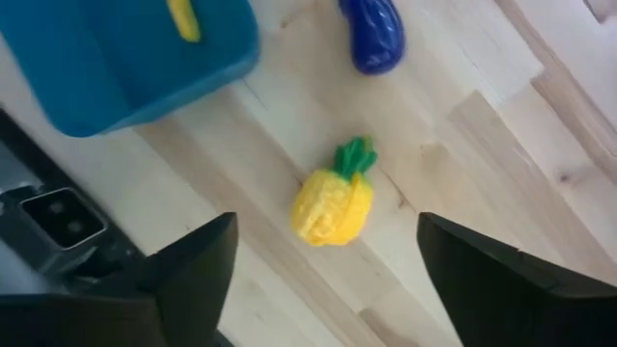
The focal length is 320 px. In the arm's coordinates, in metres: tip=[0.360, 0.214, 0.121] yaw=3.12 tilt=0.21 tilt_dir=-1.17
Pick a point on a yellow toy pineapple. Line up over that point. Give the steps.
Yellow toy pineapple: at (335, 197)
Going straight down, the gripper lands at: (336, 177)
Gap right in the image: about -0.001 m
Gap up in the image: about -0.012 m
Image right, in the arm's axes = (cos(yaw), sin(yaw)) = (cos(3.12), sin(3.12)) = (-1.000, 0.022)
Image up, in the arm's axes = (-sin(yaw), cos(yaw)) = (-0.022, -1.000)
Move = gap right * image right + gap up * image up = -0.001 * (-1.000, 0.022) + (-0.012) * (-0.022, -1.000) = (0.001, 0.012) m
New position = tip + move = (0.360, 0.214) + (0.001, 0.012) = (0.361, 0.226) m
Distance to move = sqrt(0.001^2 + 0.012^2) = 0.012 m
Lined up already (within 0.02 m)? 0.012 < 0.02, so yes
